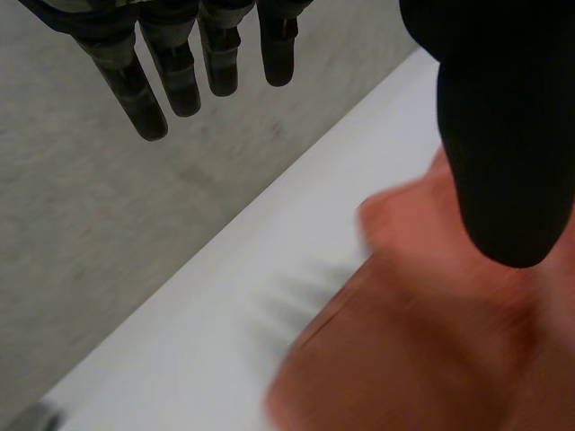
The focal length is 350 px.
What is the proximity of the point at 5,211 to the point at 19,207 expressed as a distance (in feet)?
0.053

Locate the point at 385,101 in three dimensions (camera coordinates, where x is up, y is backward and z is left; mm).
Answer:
(208, -623, -173)

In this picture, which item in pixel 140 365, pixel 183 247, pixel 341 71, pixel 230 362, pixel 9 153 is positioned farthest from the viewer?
pixel 341 71

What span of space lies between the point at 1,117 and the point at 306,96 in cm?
50.1

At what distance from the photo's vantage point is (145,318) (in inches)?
19.84

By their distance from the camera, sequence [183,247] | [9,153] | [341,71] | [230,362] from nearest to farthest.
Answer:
[230,362], [9,153], [183,247], [341,71]

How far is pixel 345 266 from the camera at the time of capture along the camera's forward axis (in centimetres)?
28.3

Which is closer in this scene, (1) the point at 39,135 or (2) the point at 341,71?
(1) the point at 39,135

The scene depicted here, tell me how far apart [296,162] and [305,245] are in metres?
0.347

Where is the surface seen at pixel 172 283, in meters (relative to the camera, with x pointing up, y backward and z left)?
(-0.104, -0.565, 0.187)

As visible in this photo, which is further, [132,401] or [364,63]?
[364,63]

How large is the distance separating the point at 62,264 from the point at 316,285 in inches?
17.13

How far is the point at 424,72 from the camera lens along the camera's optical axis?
61.8 centimetres

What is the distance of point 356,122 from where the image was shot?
635 millimetres

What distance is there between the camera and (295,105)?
0.698 m

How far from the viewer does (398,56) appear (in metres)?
0.816

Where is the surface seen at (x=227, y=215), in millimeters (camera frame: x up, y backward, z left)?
(6, -641, 110)

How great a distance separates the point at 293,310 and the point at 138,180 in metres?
0.405

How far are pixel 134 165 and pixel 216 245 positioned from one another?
18.6 cm

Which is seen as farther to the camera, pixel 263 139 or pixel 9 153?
pixel 263 139

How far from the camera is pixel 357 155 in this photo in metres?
0.480

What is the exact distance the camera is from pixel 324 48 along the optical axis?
725 millimetres

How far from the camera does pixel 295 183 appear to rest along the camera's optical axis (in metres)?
0.566
